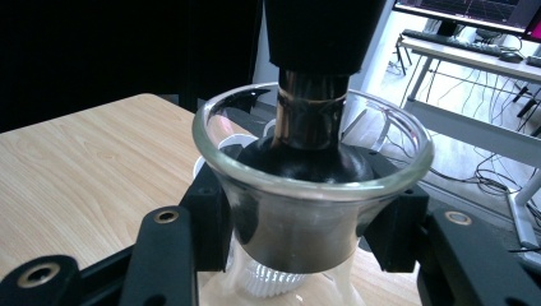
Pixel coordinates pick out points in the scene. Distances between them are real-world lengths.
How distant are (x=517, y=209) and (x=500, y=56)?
0.873m

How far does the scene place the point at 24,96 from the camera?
953mm

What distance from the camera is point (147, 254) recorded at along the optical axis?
0.181ft

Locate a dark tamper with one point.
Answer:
[313, 83]

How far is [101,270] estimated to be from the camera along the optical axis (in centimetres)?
6.1

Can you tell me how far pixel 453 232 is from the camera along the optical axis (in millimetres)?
62

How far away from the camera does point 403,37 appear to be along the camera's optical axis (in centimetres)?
134.2

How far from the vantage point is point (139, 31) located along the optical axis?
1.215m

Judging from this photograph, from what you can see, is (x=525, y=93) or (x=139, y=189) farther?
(x=525, y=93)

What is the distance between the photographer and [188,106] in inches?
64.09

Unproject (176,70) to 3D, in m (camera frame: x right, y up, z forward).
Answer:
(-0.507, 0.446, 1.505)

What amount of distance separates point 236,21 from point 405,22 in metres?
1.120

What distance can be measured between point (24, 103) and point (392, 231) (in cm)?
127.2

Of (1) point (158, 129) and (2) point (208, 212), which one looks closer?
(2) point (208, 212)

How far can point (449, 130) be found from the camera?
1610 mm

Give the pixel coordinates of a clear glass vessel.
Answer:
(313,191)

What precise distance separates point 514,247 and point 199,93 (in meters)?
1.815

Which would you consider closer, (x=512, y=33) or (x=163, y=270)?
(x=163, y=270)

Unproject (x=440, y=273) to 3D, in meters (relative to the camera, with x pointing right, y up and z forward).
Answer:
(0.040, -0.028, 0.065)
